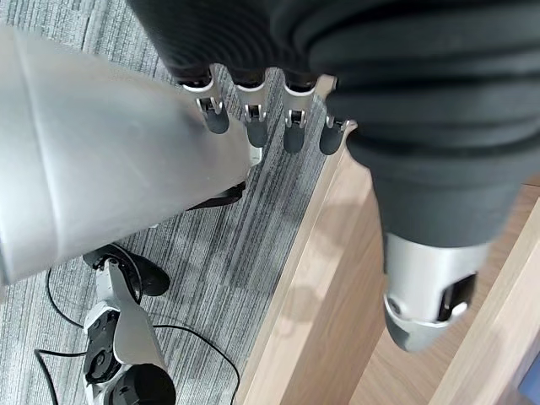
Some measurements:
Question: Judge whether pixel x=57, y=77 lies more than 50 millimetres away from the camera. True or false?
Answer: True.

Question: How far from the camera would you say pixel x=30, y=113 is? Report lengths in mm. Number only.
Answer: 82

Question: Which is nearest the camera out of pixel x=3, y=369 and pixel x=101, y=299?
Answer: pixel x=101, y=299

Question: Are the camera and pixel x=372, y=346 separated by more than 530 millimetres? True or false?
Answer: True.

